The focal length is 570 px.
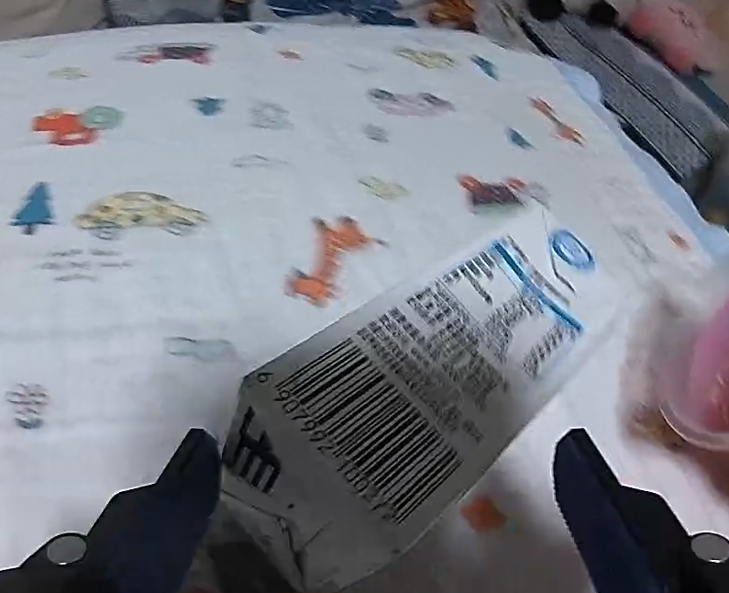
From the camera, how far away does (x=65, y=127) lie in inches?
9.29

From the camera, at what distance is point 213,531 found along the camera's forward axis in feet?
0.454

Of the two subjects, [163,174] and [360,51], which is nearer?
[163,174]

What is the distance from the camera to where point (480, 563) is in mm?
148

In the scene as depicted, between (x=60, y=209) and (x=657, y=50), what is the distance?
1145mm

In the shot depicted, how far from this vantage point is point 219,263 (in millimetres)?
202

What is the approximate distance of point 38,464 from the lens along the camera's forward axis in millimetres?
136

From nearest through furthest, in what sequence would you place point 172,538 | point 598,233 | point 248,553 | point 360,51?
point 172,538 < point 248,553 < point 598,233 < point 360,51

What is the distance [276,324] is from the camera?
190 millimetres

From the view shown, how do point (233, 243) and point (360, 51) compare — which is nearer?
point (233, 243)

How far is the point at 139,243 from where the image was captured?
19.9 cm

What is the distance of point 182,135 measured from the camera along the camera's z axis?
9.81 inches

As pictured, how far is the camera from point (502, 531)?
0.513ft

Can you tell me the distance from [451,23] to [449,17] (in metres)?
0.015

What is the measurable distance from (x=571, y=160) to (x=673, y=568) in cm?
29.2

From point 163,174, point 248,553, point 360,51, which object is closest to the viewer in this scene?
point 248,553

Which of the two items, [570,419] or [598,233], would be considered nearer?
[570,419]

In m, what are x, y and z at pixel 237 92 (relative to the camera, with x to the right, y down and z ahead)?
(-0.069, -0.109, 0.285)

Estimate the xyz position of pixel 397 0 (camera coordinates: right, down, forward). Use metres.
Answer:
(0.056, -0.531, 0.918)

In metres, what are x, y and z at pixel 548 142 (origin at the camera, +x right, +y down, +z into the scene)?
(0.114, -0.095, 0.329)

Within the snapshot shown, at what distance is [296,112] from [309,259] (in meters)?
0.108

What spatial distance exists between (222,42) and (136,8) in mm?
732
